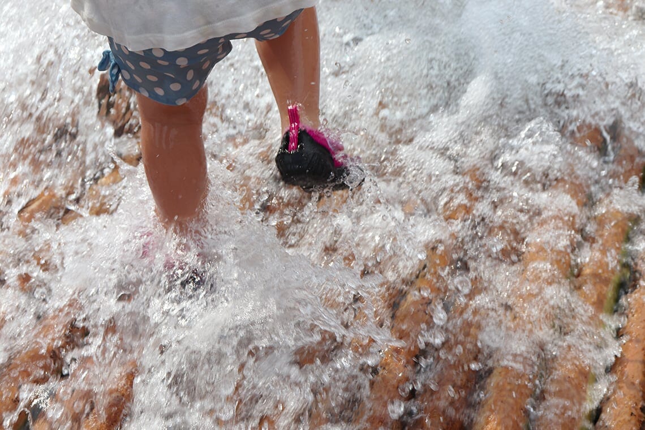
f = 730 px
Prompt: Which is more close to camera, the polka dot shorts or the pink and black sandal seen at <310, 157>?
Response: the polka dot shorts

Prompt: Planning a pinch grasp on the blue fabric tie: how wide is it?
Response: 2.3 cm

